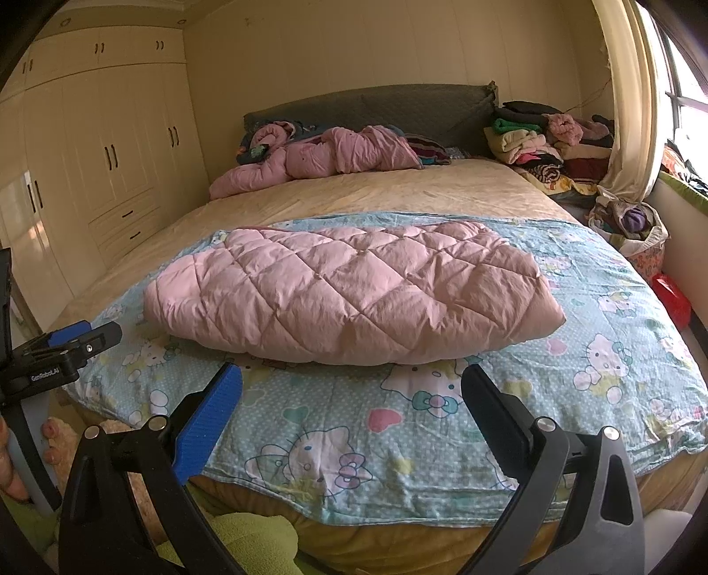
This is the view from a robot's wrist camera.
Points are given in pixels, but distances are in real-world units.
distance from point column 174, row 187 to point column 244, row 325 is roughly 2644 mm
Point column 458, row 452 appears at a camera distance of 217 mm.
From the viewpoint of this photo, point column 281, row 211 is 990 mm away.
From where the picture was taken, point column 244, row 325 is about 307 mm away.
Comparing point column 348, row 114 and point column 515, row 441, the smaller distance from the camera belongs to point column 515, row 441.
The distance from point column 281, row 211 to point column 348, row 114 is 1396 mm.
